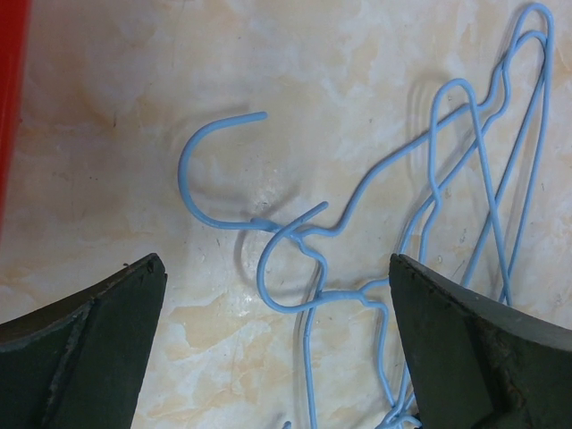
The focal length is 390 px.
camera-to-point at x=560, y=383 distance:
6.1 centimeters
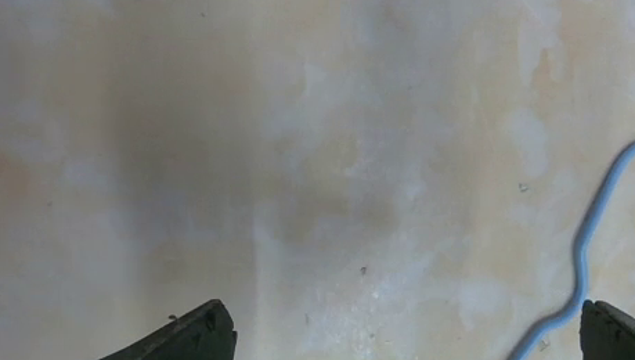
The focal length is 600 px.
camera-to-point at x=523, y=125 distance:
19.7 centimeters
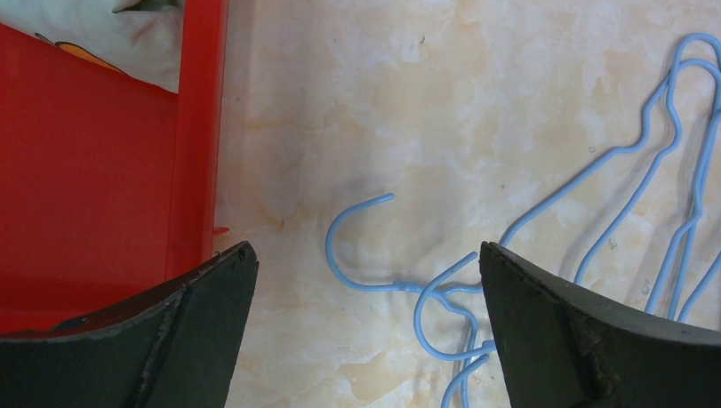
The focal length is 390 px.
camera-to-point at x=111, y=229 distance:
22.5 centimeters
